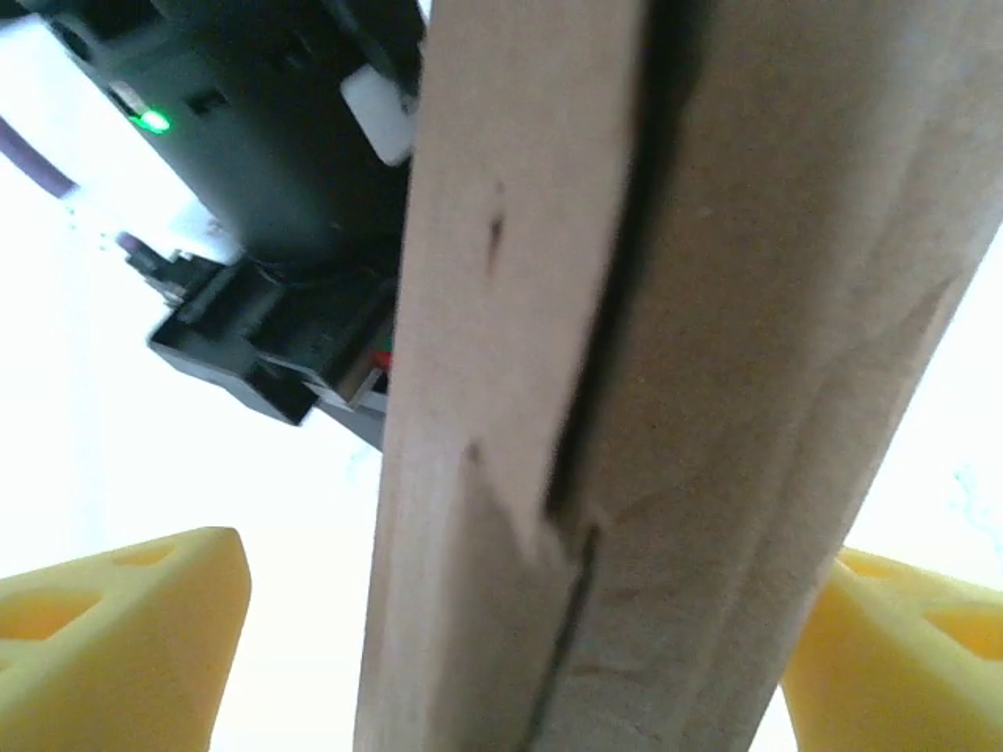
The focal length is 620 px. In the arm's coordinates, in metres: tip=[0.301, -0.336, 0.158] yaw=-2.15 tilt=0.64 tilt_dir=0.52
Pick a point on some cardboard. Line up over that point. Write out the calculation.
Cardboard: at (701, 227)
Where the gripper would land: (741, 378)
Gap right in the picture ≈ 0.033 m (as if seen from straight overhead; perspective puts the point's pixel left of the landing spot)
Gap up in the picture ≈ 0.050 m
Picture right, in the arm's axes = (cos(yaw), sin(yaw)) = (cos(-2.15), sin(-2.15)) = (-0.547, -0.837)
Picture up, in the arm's axes = (-sin(yaw), cos(yaw)) = (0.837, -0.547)
Move = gap right × picture right + gap up × picture up = 0.033 × (-0.547, -0.837) + 0.050 × (0.837, -0.547) = (0.024, -0.055) m
New position = tip + move = (0.301, -0.336) + (0.024, -0.055) = (0.325, -0.391) m
Length of the move = √(0.024² + (-0.055)²) = 0.060 m
Lined up before the move (within 0.02 m)? 0.060 ≥ 0.02, so no
